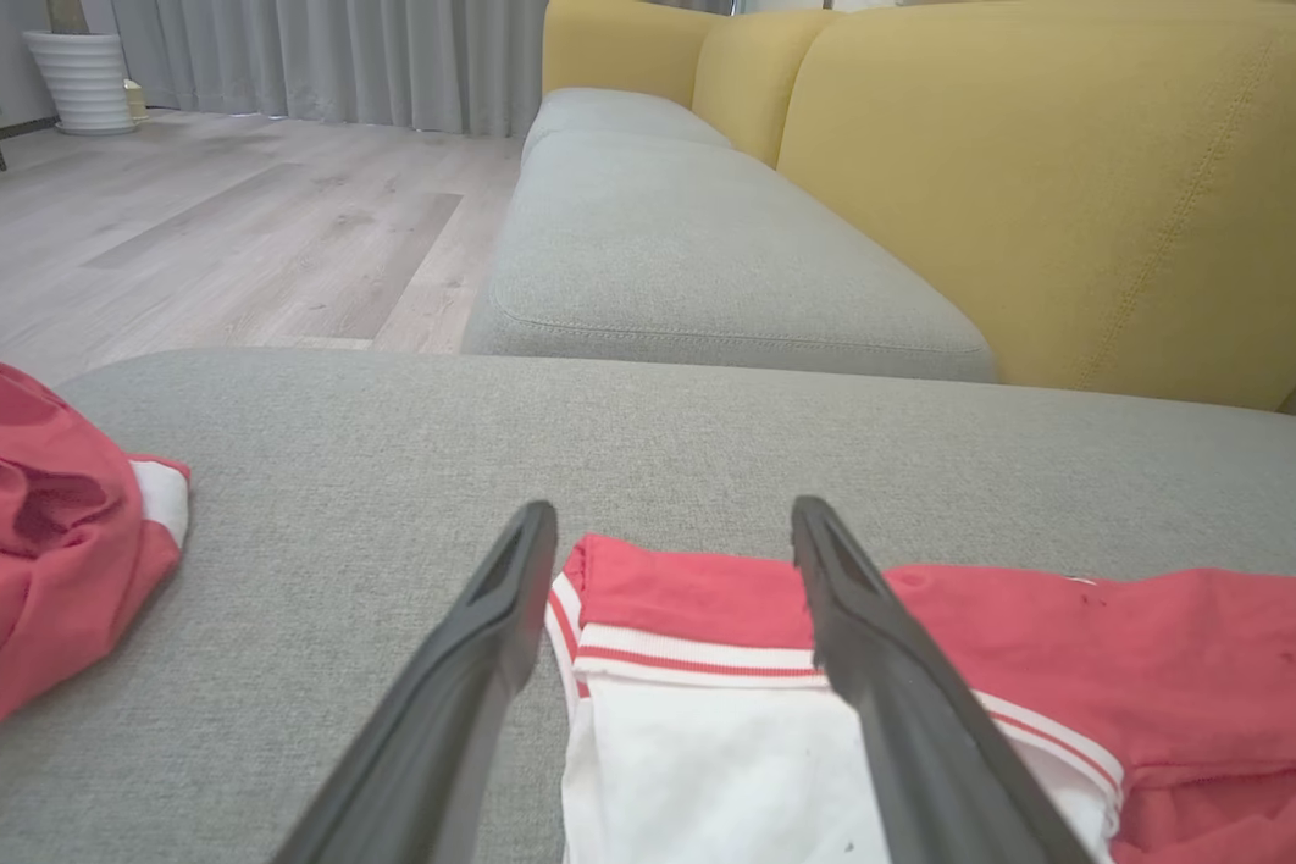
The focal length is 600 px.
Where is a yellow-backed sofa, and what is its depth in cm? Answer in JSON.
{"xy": [1109, 183], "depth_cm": 56.3}
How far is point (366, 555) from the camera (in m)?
0.229
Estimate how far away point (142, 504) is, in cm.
21.3
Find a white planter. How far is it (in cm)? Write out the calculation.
Location: (83, 78)
Edge pixels: (46, 88), (122, 74)
Apparent size = √((122 − 46)² + (88 − 74)²) = 77 px
Actual size ≈ 28.9 cm
Distance from the camera = focal length × actual size / apparent size = 600 × 28.9 / 77 = 225.2 cm
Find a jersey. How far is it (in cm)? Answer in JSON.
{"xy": [1230, 659], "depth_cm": 20.5}
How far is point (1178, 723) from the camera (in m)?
0.177
